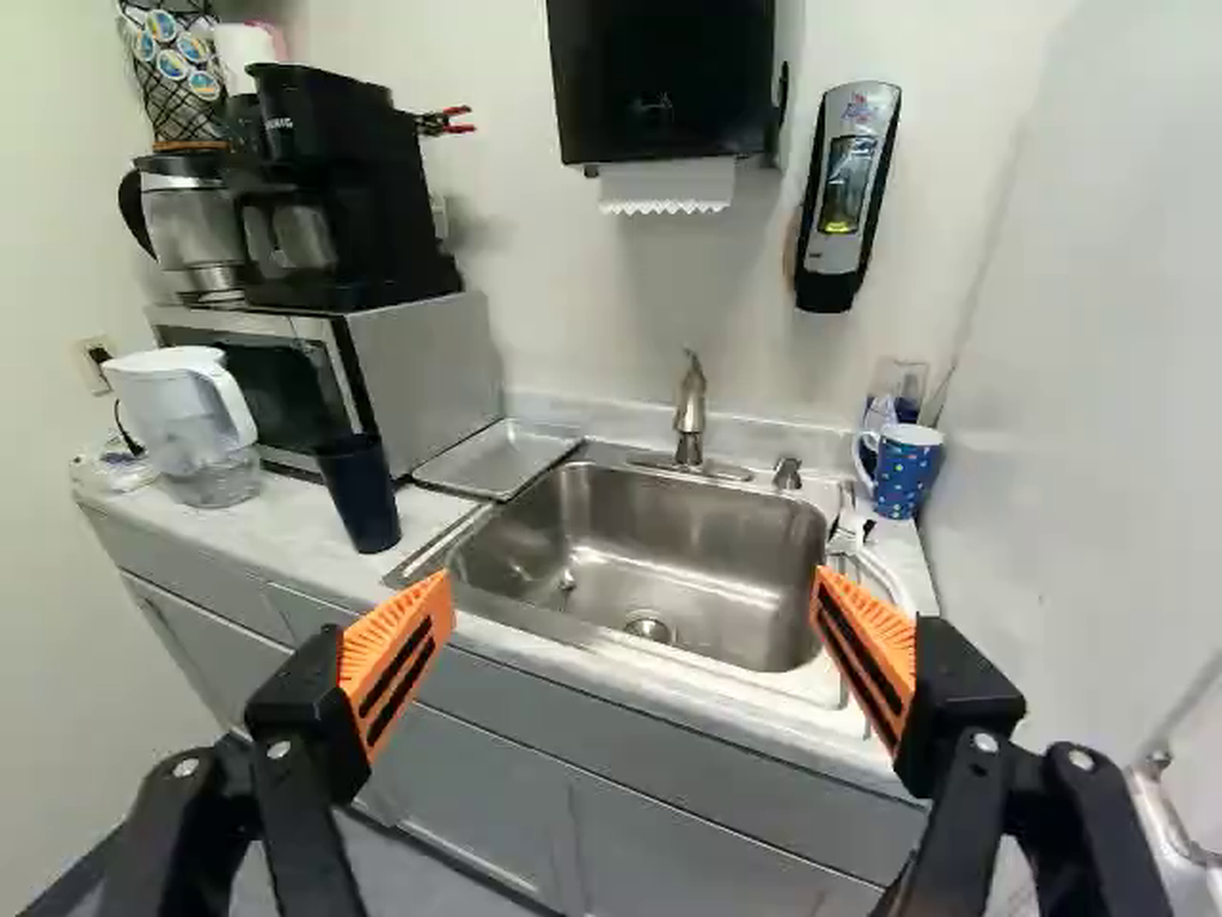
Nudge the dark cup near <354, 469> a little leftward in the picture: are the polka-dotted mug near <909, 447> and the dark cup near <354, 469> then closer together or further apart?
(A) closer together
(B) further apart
B
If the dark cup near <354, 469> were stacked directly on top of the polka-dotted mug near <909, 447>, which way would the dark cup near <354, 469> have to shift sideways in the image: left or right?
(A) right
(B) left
A
